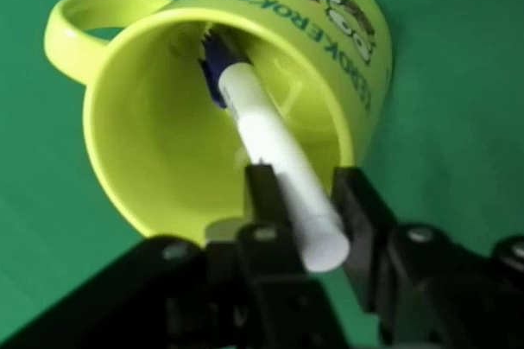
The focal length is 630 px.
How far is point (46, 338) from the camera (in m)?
0.10
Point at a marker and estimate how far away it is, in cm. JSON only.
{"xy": [236, 87], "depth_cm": 21.3}
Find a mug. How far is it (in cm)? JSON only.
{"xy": [297, 9], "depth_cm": 18.8}
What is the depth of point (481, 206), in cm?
26.1
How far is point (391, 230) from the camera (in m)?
0.13
